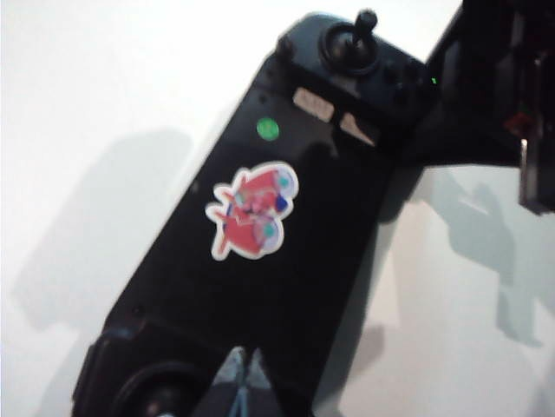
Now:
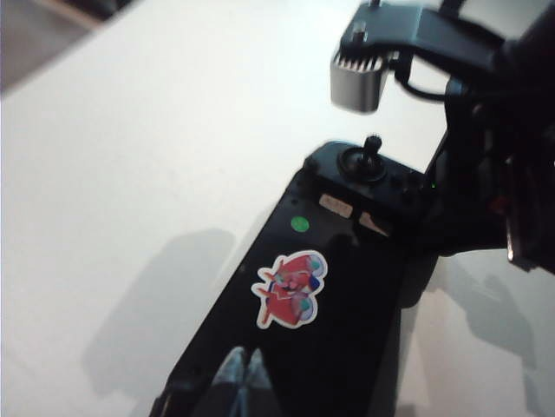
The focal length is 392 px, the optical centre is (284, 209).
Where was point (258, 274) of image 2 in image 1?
[215, 194]
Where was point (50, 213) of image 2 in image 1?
out of view
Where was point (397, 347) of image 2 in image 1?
[371, 265]
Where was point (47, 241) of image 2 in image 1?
out of view
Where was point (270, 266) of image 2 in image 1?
[230, 182]
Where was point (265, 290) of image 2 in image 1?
[223, 214]
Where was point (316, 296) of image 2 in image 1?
[282, 221]
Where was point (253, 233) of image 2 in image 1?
[214, 135]
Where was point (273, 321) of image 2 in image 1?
[231, 251]
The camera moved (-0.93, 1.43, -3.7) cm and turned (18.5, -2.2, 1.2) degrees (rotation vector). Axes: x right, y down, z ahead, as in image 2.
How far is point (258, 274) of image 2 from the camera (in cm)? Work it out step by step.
Same point in image 1: (215, 194)
Lens distortion: small
Corrected for the turn = (215, 194) rotated by (-18.5, 2.2, -1.2) degrees = (229, 325)
Disparity in y = 325 - 274 = 51 px
Pixels from centre = 325 - 209 = 116 px
Depth = (focal length * move down - pixels from centre * move ahead) / disparity = (392 * 1.43 - 116 * (-3.7)) / 51 = (560.56 - (-429.2)) / 51 = 989.76 / 51 = 19.4 cm
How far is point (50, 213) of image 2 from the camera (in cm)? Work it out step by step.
Same point in image 1: out of view, so can't triangulate
Estimated depth: about 21.4 cm
